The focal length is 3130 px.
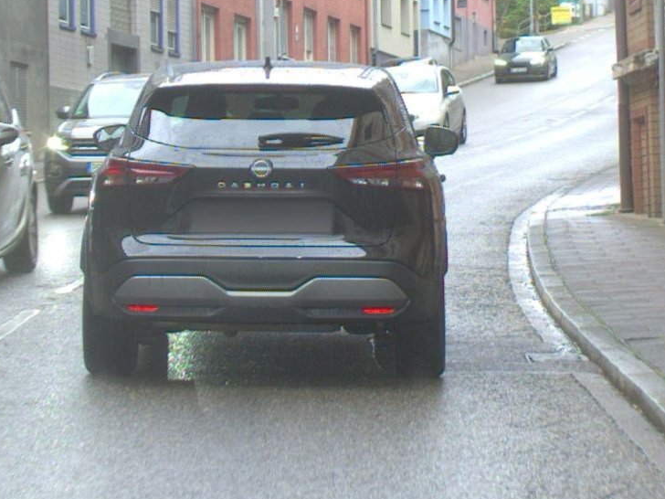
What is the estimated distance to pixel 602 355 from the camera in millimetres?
17313

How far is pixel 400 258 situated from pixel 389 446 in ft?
5.94

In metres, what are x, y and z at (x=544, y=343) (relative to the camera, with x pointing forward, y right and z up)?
(18.09, 1.22, -0.54)

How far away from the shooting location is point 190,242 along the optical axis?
1473 centimetres

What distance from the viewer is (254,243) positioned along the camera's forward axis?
48.3 ft

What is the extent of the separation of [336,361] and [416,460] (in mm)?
2214

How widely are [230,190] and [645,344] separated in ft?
10.4

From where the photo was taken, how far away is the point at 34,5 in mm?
54035

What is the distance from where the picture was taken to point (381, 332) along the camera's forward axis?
14824mm

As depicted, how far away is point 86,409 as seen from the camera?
14611mm

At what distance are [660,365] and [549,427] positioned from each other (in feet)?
5.02

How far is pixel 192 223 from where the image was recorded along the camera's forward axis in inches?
578

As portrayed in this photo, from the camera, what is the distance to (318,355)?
580 inches

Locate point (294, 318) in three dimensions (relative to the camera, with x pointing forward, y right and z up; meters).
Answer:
(14.71, -0.18, -0.32)

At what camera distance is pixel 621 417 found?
14052 millimetres

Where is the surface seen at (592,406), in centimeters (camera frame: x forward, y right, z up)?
(1465, 121, -72)
